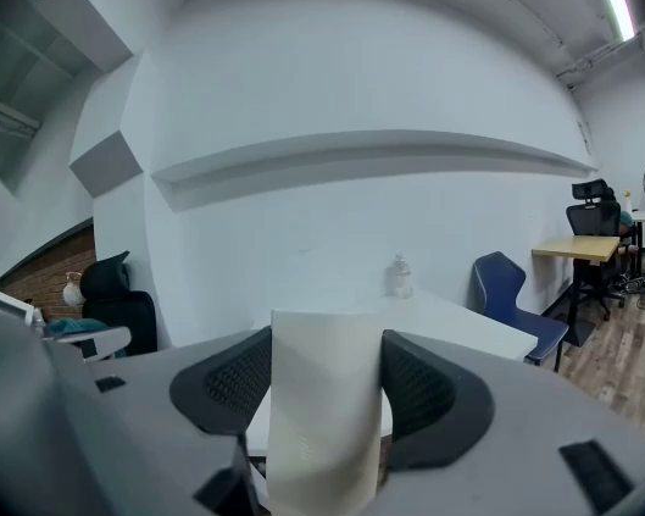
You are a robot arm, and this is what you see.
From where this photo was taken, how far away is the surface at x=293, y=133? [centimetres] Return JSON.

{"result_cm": 57.0}

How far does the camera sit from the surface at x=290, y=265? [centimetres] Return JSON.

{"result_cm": 78.0}

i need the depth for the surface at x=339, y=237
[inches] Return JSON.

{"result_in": 30.7}

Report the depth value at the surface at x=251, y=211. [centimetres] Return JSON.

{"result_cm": 74.4}

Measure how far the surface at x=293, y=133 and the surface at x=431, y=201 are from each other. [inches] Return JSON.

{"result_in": 27.3}

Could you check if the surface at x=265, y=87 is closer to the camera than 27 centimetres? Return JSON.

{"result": false}

